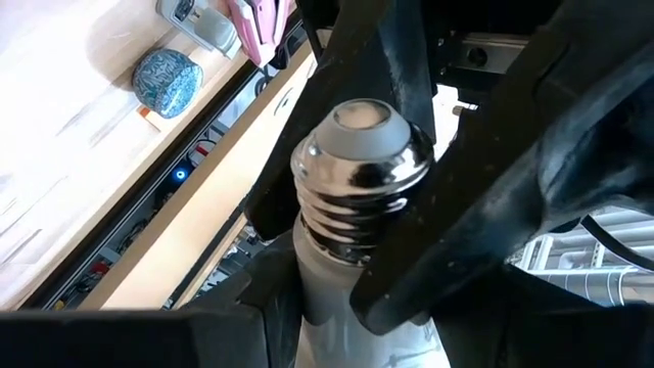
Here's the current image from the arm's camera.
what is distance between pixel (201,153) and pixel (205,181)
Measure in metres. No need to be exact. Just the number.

0.05

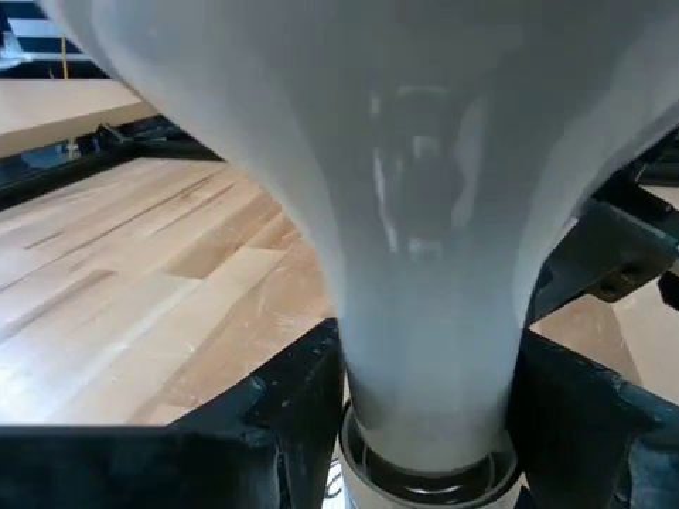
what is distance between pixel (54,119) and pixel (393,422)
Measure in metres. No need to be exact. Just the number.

0.68

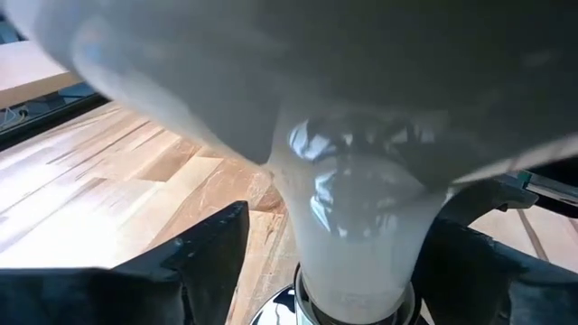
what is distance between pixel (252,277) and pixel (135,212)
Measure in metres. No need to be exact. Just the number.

0.13

